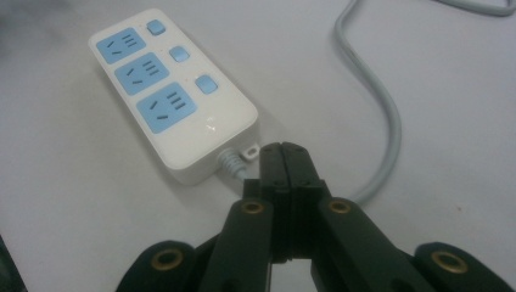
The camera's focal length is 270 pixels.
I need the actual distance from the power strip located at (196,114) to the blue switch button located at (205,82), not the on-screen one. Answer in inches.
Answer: around 1.2 inches
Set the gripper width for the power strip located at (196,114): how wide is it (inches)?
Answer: around 2.7 inches
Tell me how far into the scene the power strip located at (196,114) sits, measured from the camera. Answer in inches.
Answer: around 7.1 inches
